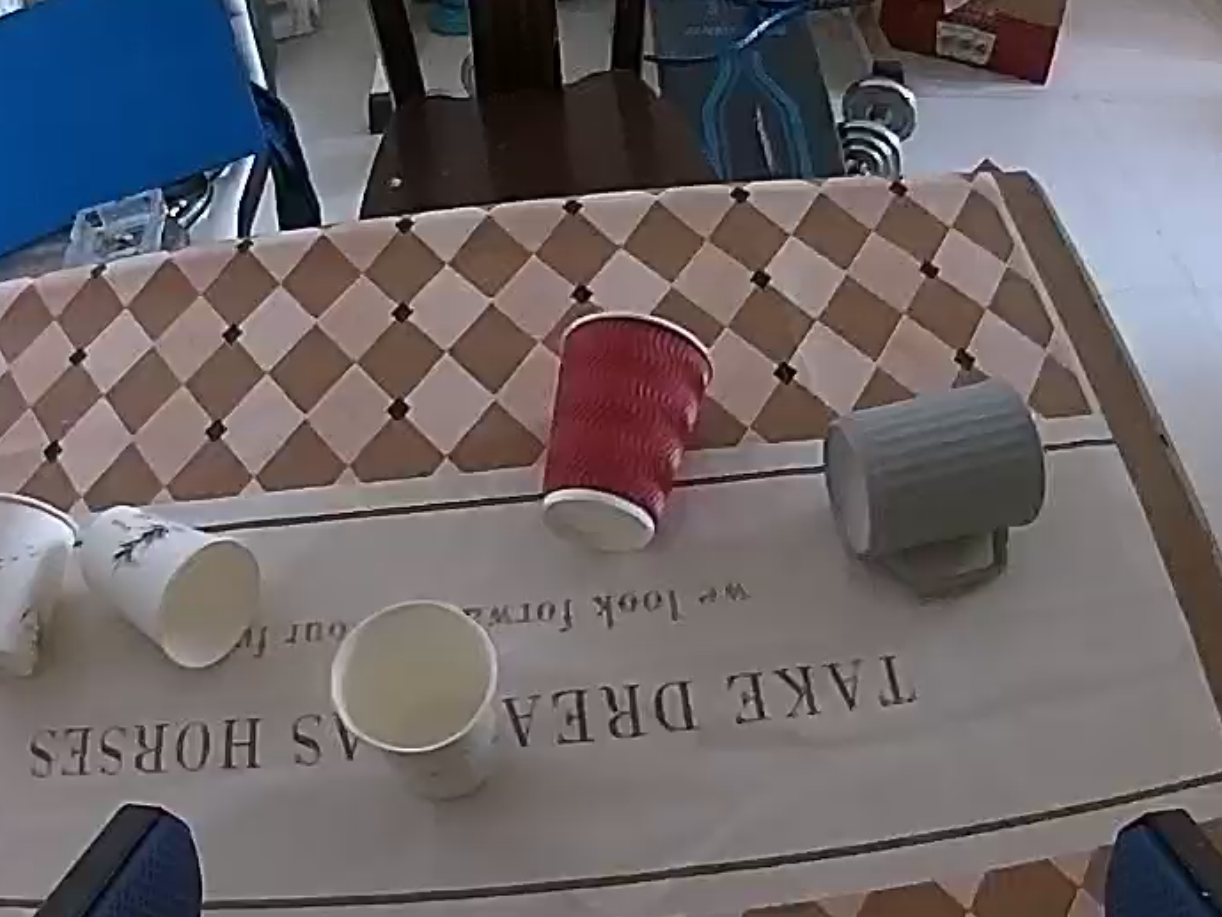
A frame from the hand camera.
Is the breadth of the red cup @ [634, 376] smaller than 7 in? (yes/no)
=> Yes
